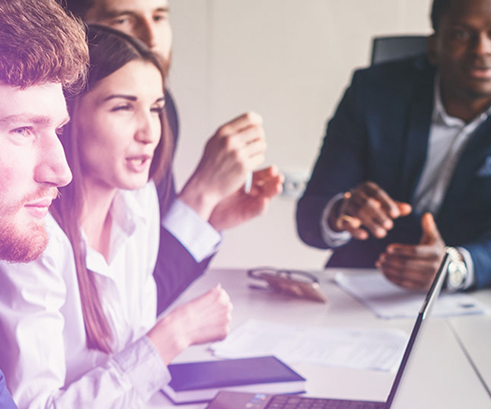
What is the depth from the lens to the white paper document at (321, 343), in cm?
202.5
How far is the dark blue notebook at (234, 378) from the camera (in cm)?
184.7
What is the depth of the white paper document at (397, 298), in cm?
234.3
